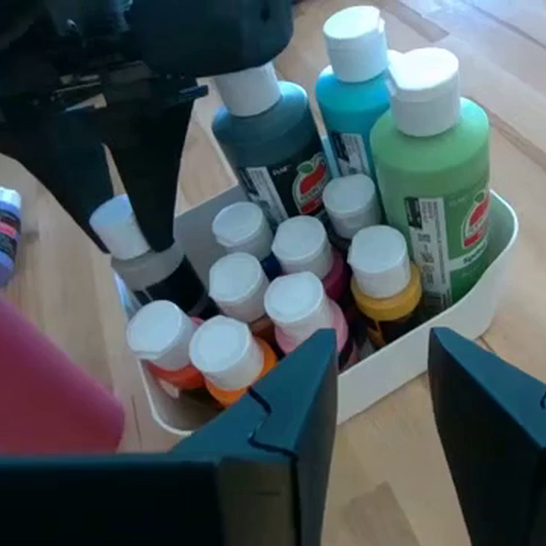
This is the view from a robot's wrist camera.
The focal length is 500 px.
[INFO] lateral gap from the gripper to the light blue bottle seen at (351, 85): 0.9 centimeters left
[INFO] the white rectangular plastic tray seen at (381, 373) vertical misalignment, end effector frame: 8.7 centimeters down
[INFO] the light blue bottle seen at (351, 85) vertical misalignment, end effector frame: 5.4 centimeters up
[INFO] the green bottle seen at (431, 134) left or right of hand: right
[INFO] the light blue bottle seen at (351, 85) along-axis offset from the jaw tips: 14.8 centimeters
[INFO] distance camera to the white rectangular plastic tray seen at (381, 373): 25.9 centimeters
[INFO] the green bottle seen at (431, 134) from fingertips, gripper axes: 2.2 centimeters right / 3.7 centimeters up / 10.3 centimeters forward
